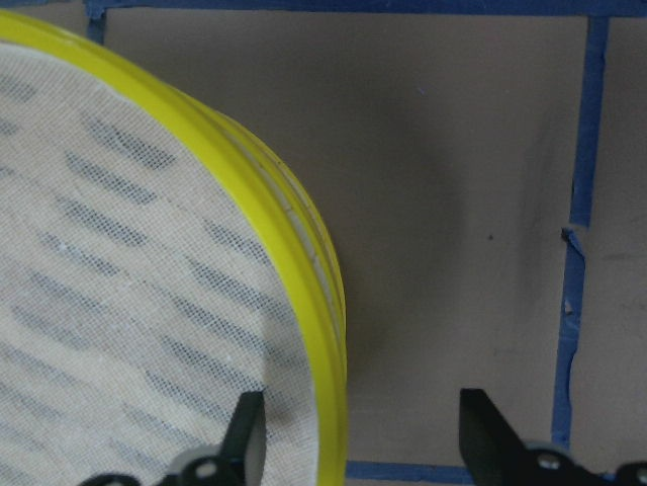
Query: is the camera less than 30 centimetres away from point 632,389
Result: yes
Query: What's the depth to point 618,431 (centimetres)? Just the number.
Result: 23.6
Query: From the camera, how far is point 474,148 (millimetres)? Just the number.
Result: 224
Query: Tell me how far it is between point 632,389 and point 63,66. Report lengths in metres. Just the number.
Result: 0.278
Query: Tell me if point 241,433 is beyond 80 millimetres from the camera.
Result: yes
